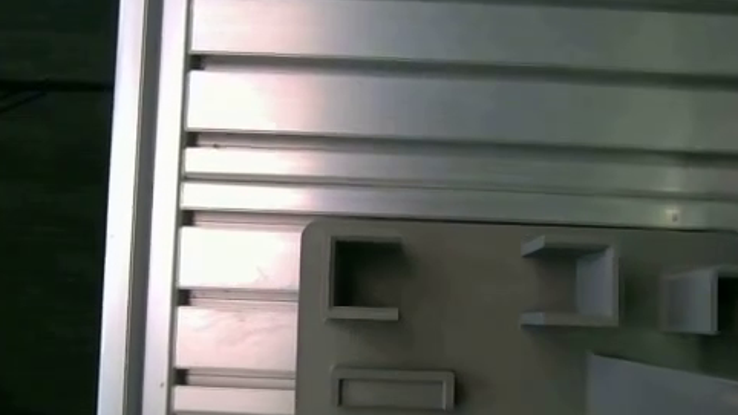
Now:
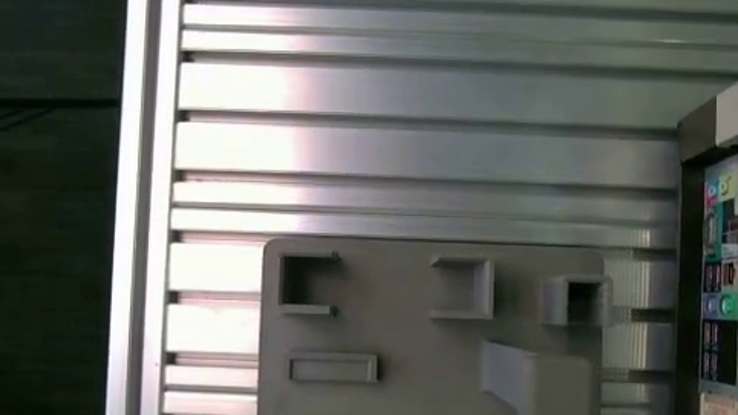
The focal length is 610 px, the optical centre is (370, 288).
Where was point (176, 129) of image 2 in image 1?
[187, 80]
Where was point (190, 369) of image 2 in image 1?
[206, 391]
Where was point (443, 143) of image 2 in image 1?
[532, 98]
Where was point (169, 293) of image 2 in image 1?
[178, 291]
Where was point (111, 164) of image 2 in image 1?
[108, 153]
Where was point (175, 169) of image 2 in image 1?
[186, 131]
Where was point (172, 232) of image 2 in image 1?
[182, 212]
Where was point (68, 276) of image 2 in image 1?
[63, 274]
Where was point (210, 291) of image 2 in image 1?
[232, 289]
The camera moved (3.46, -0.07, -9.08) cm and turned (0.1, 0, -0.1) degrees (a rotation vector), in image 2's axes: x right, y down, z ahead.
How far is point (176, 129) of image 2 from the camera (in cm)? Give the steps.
Same point in image 1: (187, 80)
Lens distortion: small
With the camera's turn undone = (187, 80) rotated by (-0.1, 0, 0.1) degrees = (187, 81)
Parallax in y = 81 - 129 = -48 px
Pixels from centre = 81 - 288 = -207 px
Depth = (focal length * move down - pixels from centre * move ahead) / parallax = (610 * (-0.07) - (-207) * (-9.08)) / (-48) = (-42.7 - 1879.56) / (-48) = -1922.26 / (-48) = 40.0 cm
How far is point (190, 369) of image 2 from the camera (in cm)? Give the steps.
Same point in image 1: (206, 391)
Lens distortion: small
With the camera's turn undone = (206, 391) rotated by (-0.1, 0, 0.1) degrees = (206, 392)
Parallax in y = 392 - 369 = 23 px
Pixels from centre = 392 - 288 = 104 px
Depth = (focal length * move down - pixels from centre * move ahead) / parallax = (610 * (-0.07) - 104 * (-9.08)) / 23 = (-42.7 - (-944.32)) / 23 = 901.62 / 23 = 39.2 cm
